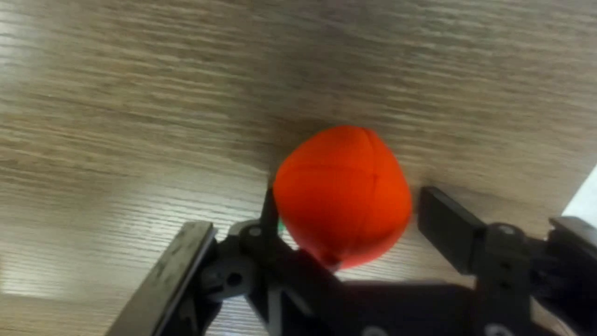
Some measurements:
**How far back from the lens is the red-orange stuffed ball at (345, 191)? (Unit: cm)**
11.9 centimetres.

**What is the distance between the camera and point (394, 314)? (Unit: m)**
Looks like 0.082 metres.

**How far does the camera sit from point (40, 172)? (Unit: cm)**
I'd say 16.0 centimetres.

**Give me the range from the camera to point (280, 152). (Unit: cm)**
Roughly 15.3 centimetres from the viewpoint.

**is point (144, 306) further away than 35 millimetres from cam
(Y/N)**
Y

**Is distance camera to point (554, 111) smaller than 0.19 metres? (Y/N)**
Y

